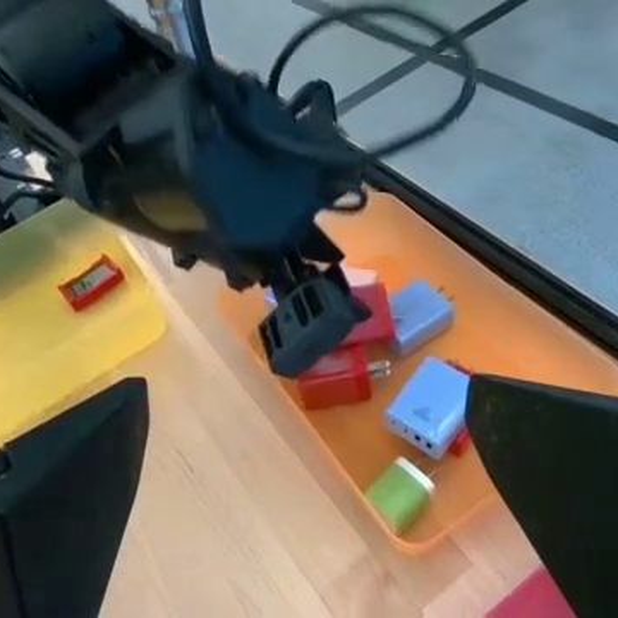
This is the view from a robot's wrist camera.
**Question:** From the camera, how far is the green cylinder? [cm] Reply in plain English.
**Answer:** Somewhere near 37.3 cm.

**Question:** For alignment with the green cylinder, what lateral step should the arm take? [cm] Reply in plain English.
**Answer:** 8.5 cm right, approximately.

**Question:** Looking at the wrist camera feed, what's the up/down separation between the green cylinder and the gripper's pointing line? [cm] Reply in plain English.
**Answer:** That's 19.1 cm down, gripper frame.

